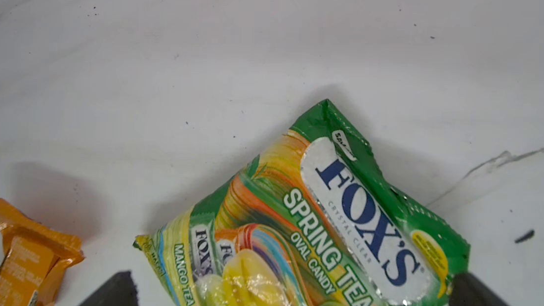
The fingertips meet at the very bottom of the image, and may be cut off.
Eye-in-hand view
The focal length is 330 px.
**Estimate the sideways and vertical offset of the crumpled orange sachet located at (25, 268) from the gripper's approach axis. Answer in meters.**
0.167 metres to the left and 0.090 metres down

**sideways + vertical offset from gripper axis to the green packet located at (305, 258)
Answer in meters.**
0.007 metres to the right and 0.064 metres down

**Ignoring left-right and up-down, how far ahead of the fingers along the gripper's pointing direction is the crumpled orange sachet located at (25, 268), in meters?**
0.080 metres

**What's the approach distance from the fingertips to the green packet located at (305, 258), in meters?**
0.066 metres

